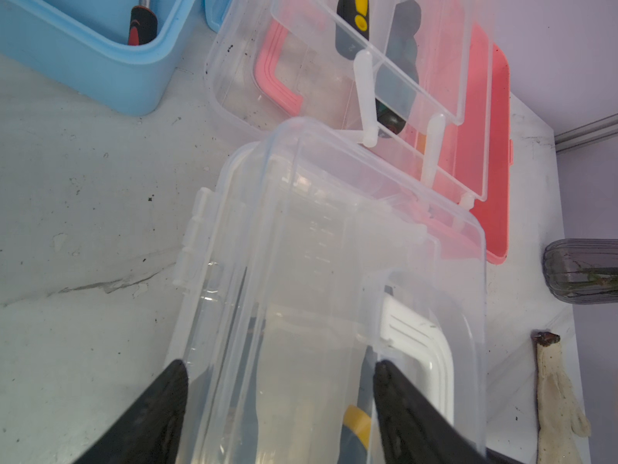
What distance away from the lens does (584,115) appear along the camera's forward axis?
0.597m

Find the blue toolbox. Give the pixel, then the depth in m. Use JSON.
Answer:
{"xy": [80, 60], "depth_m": 0.133}

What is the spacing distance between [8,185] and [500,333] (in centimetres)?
53.9

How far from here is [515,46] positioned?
0.486 meters

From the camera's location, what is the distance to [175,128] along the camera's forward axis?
0.645ft

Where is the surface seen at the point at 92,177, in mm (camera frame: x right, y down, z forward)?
(-148, -35, 163)

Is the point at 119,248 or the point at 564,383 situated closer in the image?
the point at 119,248

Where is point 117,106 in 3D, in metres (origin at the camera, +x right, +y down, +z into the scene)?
(-0.136, -0.083, 0.172)

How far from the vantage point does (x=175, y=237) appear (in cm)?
18.6

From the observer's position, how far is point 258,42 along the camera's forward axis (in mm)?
247

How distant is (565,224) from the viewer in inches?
23.93

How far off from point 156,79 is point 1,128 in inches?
3.86

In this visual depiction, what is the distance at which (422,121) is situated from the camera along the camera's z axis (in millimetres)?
214

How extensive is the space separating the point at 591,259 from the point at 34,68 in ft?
2.356

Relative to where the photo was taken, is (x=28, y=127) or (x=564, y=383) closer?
(x=28, y=127)

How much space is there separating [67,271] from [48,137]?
8.3cm

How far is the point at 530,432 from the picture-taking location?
391mm
